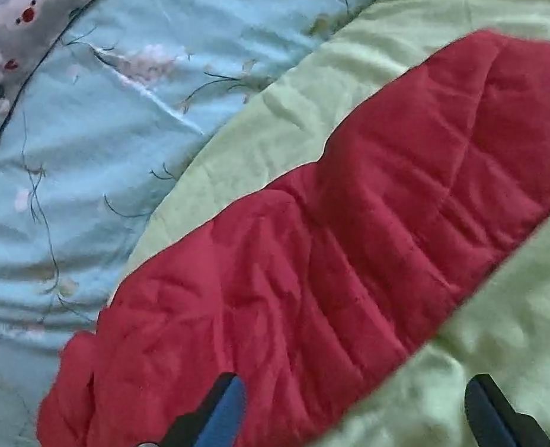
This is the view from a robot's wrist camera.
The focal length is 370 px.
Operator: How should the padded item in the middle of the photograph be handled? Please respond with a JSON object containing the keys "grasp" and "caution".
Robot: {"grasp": "Pinch a raised fold of the fabric and lift it slowly.", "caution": "Avoid catching the material underneath or pulling hard on the stitching."}
Operator: Camera-to-light blue floral pillow located at (121,112) range? Reply in plain English.
Robot: Roughly 39.5 cm.
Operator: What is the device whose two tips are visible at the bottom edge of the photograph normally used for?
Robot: Gripping and picking up objects
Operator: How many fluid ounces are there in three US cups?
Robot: There are 24 US fluid ounces in three US cups.
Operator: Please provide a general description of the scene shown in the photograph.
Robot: A red, padded fabric item with stitched lines lies diagonally across a pale green cloth. Light blue fabric with a floral pattern is visible at the upper left, and a patterned fabric with red spots appears in the top left corner. The tips of two dark fingers with some blue are visible along the bottom edge.
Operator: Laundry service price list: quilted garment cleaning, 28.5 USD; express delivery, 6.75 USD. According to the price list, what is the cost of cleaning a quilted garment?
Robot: The cost of cleaning a quilted garment is 28.5 USD.
